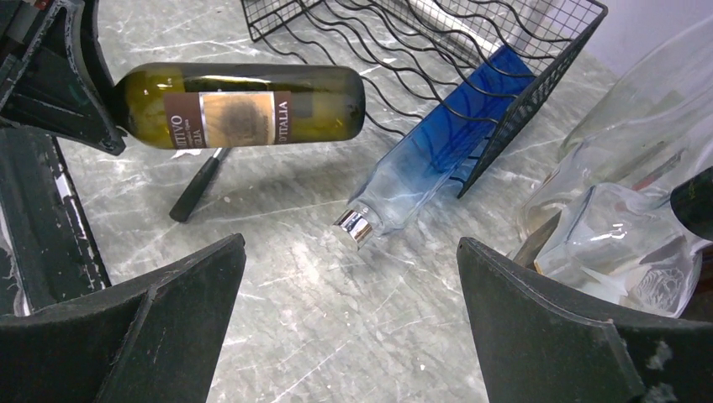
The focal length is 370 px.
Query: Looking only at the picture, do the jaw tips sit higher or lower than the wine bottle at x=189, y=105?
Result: Lower.
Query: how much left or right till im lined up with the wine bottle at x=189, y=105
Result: Left by 13.6 centimetres.
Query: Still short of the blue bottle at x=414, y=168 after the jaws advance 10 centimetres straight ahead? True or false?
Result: True.
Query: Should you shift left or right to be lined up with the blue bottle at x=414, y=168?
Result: Right.
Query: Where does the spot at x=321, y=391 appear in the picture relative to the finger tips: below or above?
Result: Below.
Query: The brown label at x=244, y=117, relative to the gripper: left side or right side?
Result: Left.
